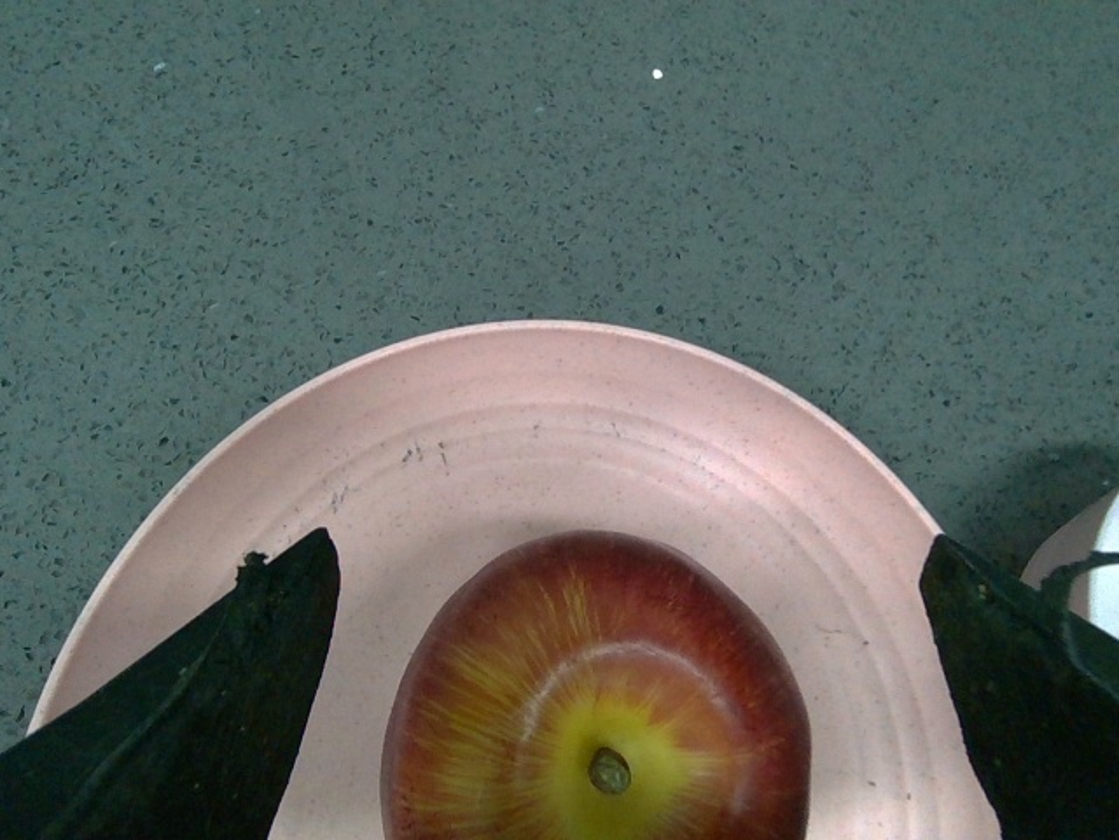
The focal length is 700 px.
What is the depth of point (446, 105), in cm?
25.3
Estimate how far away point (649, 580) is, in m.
0.117
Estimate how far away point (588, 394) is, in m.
0.192
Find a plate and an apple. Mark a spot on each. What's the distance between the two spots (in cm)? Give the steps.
Plate: pixel (448, 447), depth ≈ 18.9 cm
Apple: pixel (591, 692), depth ≈ 10.7 cm
Offset in the image plane ≈ 5.0 cm
Depth offset = 18.9 - 10.7 = 8.2 cm
Straight-line distance = √(offset in the image plane² + depth offset²) = √(5.0² + 8.2²) = 9.6 cm
